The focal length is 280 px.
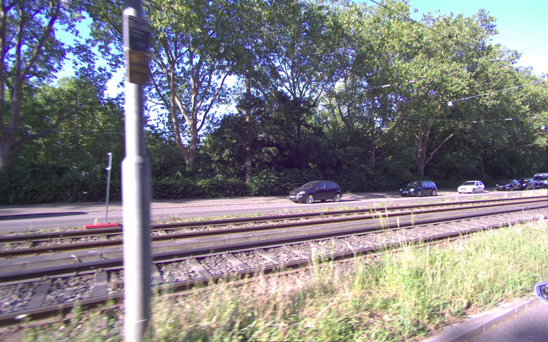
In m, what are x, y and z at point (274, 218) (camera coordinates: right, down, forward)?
(-0.04, 1.47, 9.42)

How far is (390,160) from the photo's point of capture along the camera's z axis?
31.4 meters

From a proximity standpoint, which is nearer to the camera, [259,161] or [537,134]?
[259,161]

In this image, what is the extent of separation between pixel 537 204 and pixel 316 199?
11.8 metres

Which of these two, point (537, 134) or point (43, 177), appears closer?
point (43, 177)

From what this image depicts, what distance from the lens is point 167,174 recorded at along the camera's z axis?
2029 centimetres

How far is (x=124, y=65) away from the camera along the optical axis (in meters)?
1.70

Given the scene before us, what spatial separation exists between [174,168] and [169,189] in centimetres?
176

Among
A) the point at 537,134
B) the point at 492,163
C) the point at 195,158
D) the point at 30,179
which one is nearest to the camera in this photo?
the point at 30,179

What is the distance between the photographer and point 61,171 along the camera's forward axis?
1932 cm

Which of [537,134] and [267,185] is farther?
[537,134]

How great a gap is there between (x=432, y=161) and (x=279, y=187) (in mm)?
28645

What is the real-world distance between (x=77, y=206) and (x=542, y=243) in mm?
17770

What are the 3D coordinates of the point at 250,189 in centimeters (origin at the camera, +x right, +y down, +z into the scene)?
(-204, 131, 2260)

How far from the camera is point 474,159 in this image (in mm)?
44801

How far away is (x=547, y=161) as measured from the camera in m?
66.8

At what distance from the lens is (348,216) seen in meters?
9.22

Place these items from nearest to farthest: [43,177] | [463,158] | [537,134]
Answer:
[43,177]
[463,158]
[537,134]

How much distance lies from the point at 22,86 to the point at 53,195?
737cm

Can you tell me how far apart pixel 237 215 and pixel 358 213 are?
186 inches

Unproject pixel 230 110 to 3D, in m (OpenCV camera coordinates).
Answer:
(-4.43, -5.84, 27.19)

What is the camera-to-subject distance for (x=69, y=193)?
54.1 ft

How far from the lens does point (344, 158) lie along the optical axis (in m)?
28.7
